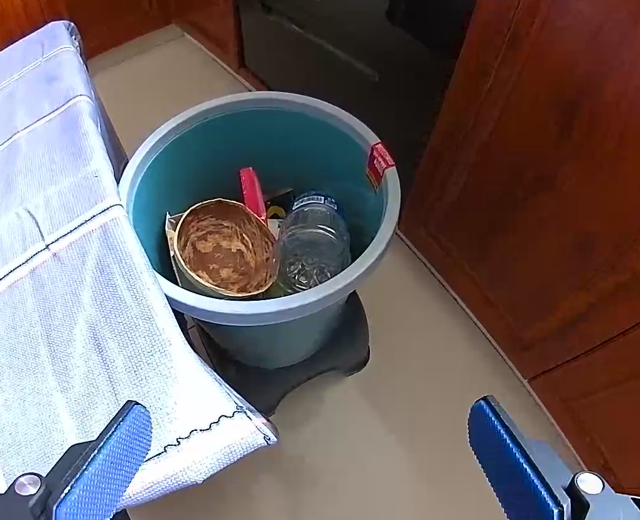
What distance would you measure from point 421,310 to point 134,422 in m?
0.70

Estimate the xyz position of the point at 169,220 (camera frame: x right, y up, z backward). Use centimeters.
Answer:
(-15.5, 4.3, -37.8)

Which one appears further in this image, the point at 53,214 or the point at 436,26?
the point at 436,26

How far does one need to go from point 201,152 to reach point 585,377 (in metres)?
0.63

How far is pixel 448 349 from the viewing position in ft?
2.32

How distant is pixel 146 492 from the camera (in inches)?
6.09

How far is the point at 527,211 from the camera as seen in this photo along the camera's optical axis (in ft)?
1.51

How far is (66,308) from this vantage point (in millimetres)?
194

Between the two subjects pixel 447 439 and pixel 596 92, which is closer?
pixel 596 92

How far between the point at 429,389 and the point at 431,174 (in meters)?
0.38

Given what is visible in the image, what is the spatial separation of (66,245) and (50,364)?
0.08m

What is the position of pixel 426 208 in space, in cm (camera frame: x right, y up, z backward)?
(18.4, 9.2, -65.2)

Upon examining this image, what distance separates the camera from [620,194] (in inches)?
12.64

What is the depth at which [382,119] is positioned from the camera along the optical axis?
621mm

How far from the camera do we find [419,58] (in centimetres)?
47.1

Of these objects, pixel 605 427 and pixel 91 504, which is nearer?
pixel 91 504

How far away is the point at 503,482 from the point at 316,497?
606 millimetres

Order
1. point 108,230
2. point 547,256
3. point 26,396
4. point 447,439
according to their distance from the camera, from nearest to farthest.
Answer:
point 26,396
point 108,230
point 547,256
point 447,439

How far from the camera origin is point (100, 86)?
103.4 cm

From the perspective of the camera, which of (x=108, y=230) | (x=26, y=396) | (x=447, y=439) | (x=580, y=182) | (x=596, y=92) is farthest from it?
(x=447, y=439)

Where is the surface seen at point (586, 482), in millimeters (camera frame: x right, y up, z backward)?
(58, -45, -58)

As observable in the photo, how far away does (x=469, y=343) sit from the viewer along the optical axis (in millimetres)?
715

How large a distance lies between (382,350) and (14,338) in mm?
619
